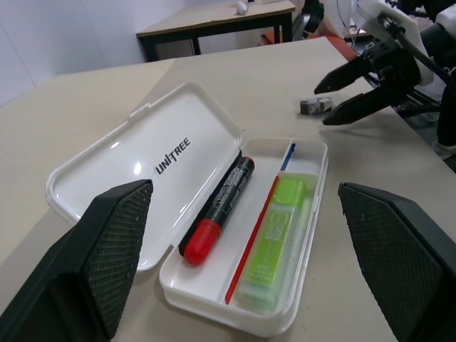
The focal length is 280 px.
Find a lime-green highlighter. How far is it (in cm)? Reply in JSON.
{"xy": [258, 288], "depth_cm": 16.8}
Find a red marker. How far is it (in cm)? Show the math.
Position in the image: (208, 231)
Edge pixels: (211, 205), (228, 215)
Span in pixels = sqrt((228 - 211)^2 + (215 - 205)^2) = 20 px
Physical span ≈ 1.6 cm
Depth = focal length * physical span / span in pixels = 280 * 1.6 / 20 = 22.4 cm
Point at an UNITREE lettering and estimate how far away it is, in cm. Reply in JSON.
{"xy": [172, 157], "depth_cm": 24.3}
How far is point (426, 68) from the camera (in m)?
0.253
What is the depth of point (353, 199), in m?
0.092
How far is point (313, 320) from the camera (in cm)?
15.6
